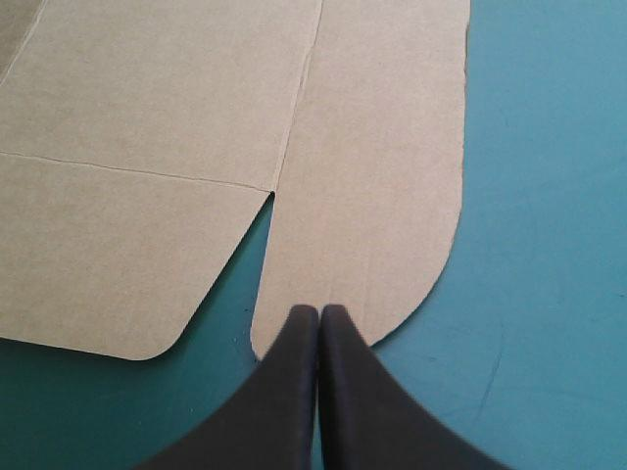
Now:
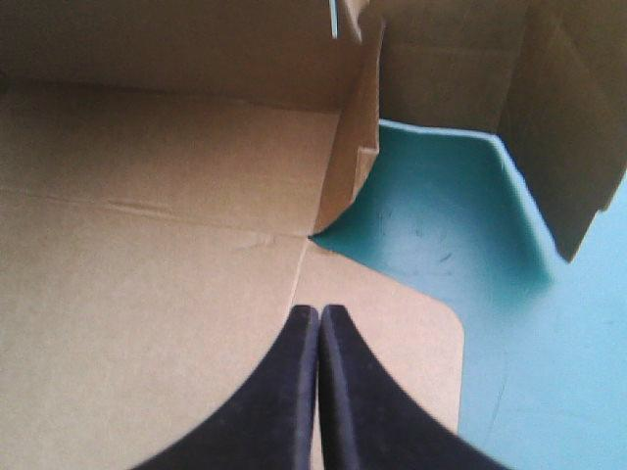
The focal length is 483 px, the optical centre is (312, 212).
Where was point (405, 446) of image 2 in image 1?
on the gripper
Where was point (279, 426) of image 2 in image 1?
on the gripper
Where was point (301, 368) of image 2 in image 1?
on the gripper
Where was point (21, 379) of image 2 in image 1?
out of view
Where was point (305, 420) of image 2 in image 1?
on the gripper
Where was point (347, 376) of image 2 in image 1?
on the gripper
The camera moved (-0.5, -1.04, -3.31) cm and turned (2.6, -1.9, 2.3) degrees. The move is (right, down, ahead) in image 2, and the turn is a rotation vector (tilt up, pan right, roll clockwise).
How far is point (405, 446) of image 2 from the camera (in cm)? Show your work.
Same point in image 1: it moves with the camera, so can't triangulate
Depth ~ 6.4 cm
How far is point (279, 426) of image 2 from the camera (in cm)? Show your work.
Same point in image 1: it moves with the camera, so can't triangulate
Depth ~ 6.9 cm
